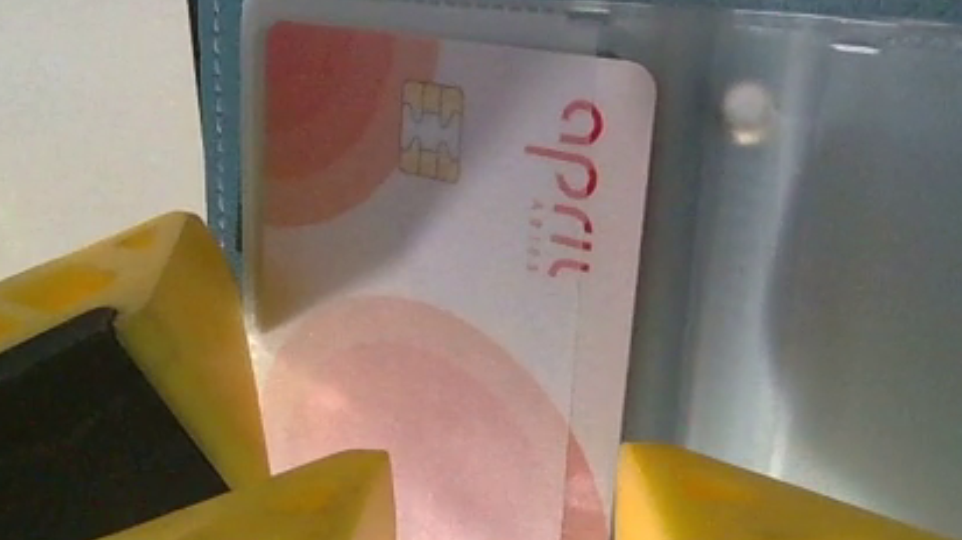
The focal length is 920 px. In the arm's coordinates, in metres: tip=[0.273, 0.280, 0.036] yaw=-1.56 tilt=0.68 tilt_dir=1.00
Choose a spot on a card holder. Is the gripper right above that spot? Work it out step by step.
Card holder: at (935, 275)
Spot straight below the gripper: (571, 444)
Gap right in the picture ≈ 0.036 m
Gap up in the picture ≈ 0.022 m
Picture right, in the arm's axes = (cos(yaw), sin(yaw)) = (cos(-1.56), sin(-1.56)) = (0.011, -1.000)
Picture up, in the arm's axes = (-sin(yaw), cos(yaw)) = (1.000, 0.011)
Move = gap right × picture right + gap up × picture up = 0.036 × (0.011, -1.000) + 0.022 × (1.000, 0.011) = (0.022, -0.036) m
New position = tip + move = (0.273, 0.280) + (0.022, -0.036) = (0.295, 0.244) m
Length of the move = √(0.022² + (-0.036)²) = 0.042 m
Lined up (within 0.02 m)? 0.042 ≥ 0.02, so no
